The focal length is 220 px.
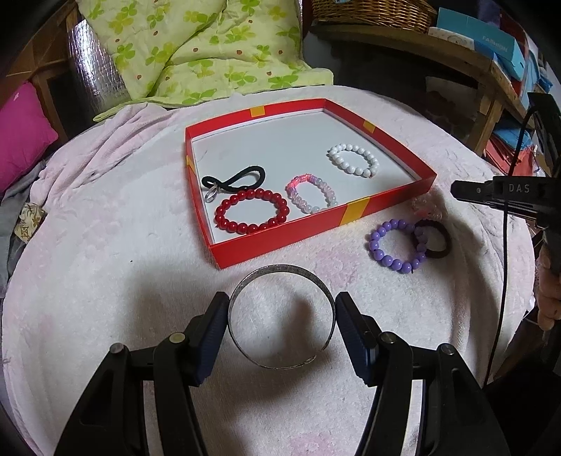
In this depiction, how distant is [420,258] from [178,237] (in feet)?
0.762

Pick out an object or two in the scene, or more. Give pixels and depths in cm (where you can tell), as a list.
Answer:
- black hair tie (235, 179)
- pale pink bracelet (425, 207)
- wicker basket (371, 13)
- white bead bracelet (354, 160)
- red tray (280, 241): 17.5 cm
- red bead bracelet (252, 212)

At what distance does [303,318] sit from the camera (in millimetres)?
149

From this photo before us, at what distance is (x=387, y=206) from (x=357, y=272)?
86 millimetres

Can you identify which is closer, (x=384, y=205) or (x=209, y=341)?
(x=209, y=341)

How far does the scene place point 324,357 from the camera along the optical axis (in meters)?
0.131

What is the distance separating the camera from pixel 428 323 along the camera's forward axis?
0.446 feet

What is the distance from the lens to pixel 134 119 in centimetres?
36.7

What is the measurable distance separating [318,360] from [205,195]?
0.193 meters

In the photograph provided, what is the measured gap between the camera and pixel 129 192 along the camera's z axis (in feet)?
0.830

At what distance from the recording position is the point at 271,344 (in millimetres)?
139

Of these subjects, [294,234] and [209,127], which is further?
[209,127]

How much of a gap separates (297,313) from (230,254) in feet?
0.219

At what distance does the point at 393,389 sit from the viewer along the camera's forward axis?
0.049 meters

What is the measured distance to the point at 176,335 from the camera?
7.7 centimetres

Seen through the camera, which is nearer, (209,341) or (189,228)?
(209,341)

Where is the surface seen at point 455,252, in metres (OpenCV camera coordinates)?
(0.181, 0.012, 0.168)

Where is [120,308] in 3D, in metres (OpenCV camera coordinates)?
(-0.151, 0.064, 0.155)
